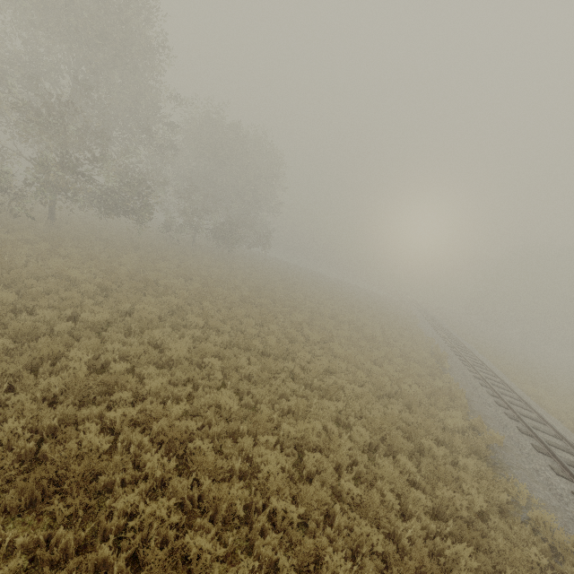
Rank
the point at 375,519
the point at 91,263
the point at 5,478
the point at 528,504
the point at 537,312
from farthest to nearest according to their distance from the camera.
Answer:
the point at 537,312 > the point at 91,263 > the point at 528,504 > the point at 375,519 > the point at 5,478

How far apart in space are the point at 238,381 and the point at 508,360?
31.8m

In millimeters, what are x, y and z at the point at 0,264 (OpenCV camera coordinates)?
(-11279, -900, 11297)

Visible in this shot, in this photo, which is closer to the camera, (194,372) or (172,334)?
(194,372)

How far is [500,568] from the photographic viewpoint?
18.3 ft

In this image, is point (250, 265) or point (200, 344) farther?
point (250, 265)

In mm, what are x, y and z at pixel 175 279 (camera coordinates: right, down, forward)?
(-6663, -455, 17125)

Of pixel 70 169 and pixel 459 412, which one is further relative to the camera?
pixel 70 169

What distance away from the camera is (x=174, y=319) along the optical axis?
449 inches

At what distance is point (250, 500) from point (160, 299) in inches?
412

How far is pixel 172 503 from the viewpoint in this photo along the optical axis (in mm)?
4426

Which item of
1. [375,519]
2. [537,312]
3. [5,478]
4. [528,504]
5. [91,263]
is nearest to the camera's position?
[5,478]

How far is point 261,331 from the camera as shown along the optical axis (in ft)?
46.7

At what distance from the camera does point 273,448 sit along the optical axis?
6.82m

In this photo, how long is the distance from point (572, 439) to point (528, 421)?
2.47m

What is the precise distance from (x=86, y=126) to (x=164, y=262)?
9.57 meters

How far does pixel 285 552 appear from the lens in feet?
14.7

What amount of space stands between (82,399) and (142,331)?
3.84 m

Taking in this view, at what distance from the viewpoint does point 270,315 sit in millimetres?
15680

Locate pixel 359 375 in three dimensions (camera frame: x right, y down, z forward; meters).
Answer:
(3.05, 3.74, 12.14)
